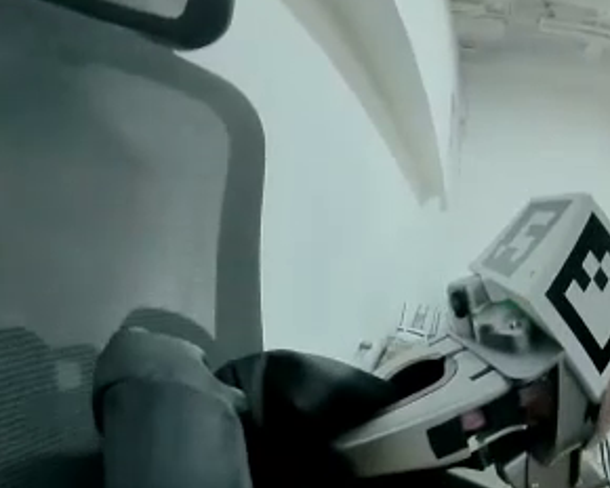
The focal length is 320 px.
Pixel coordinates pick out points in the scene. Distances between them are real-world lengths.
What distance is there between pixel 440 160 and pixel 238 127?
166.3cm

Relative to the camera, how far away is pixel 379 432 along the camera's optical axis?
0.480ft

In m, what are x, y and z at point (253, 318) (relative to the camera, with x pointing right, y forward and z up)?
(-0.058, 0.366, -0.085)

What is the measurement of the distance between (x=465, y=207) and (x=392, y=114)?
71.39 inches

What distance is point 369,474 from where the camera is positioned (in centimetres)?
14.1

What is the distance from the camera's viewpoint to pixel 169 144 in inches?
12.02

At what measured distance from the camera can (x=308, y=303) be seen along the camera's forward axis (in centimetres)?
87.3

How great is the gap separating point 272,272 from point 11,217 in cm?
54.6

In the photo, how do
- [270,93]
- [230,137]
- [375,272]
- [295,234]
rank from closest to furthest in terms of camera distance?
1. [230,137]
2. [270,93]
3. [295,234]
4. [375,272]

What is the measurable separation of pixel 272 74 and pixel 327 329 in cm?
74.1

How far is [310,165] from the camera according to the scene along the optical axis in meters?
0.781

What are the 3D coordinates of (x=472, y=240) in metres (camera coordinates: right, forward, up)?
(1.417, 2.833, 0.086)

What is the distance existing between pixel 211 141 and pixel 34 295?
0.255m

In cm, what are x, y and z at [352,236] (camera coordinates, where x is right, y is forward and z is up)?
(15.3, 110.7, 2.5)

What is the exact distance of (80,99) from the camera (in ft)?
0.722

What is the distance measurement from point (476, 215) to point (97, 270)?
3.083m

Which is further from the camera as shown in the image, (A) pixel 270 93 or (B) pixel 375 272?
(B) pixel 375 272

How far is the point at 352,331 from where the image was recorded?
51.03 inches

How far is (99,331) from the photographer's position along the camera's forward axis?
0.664ft

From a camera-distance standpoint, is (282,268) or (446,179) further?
(446,179)

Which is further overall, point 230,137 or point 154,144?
point 230,137

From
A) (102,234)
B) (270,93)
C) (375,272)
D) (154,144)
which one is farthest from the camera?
(375,272)

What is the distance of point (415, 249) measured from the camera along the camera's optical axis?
7.270ft
